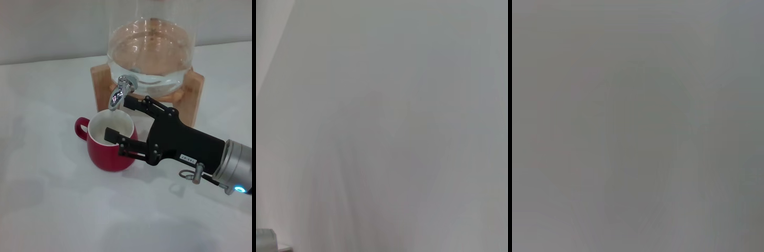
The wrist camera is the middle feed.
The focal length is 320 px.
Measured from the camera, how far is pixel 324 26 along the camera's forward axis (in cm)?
118.2

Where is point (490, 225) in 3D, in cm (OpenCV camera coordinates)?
(19.4, 17.9, 56.5)

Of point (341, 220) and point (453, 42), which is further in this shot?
point (341, 220)

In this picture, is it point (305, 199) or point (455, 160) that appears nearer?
point (455, 160)

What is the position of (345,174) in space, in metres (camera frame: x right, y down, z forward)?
(-0.121, 0.160, 1.064)

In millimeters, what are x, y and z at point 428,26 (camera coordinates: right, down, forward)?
(102, -218, 695)

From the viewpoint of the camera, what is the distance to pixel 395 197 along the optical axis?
817mm

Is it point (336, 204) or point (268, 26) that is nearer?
point (336, 204)

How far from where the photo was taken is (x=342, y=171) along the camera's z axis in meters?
1.083

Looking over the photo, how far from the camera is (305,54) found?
1.351 meters

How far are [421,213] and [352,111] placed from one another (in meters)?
0.416

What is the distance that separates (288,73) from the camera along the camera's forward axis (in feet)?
5.104

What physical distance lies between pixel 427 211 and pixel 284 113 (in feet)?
3.677

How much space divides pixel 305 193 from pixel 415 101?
0.849m

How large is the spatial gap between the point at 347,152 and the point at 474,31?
1.961 feet

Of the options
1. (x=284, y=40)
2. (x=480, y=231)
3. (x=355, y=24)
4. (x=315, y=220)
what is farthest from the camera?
(x=284, y=40)

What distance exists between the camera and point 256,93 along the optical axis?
2148 millimetres

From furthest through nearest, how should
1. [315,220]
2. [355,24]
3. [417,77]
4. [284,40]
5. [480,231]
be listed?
[284,40], [315,220], [355,24], [417,77], [480,231]

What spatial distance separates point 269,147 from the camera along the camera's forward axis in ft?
6.250

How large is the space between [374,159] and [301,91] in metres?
0.655

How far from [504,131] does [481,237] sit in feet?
0.666

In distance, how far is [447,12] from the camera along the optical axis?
0.644m

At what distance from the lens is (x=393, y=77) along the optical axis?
0.814 m
